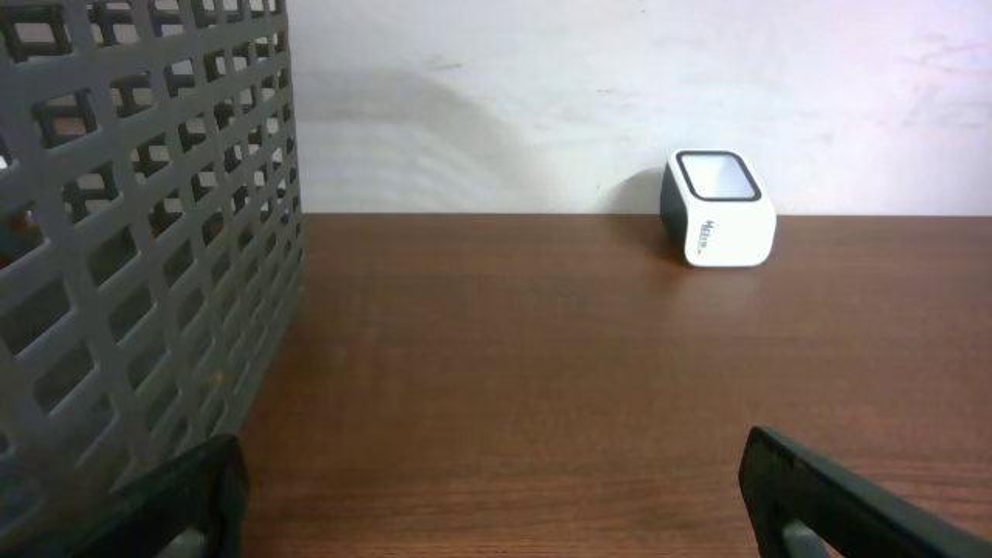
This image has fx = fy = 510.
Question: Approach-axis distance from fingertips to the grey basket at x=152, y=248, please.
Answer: I'd say 10.6 cm.

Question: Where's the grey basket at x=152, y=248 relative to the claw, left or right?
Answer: My answer: left.

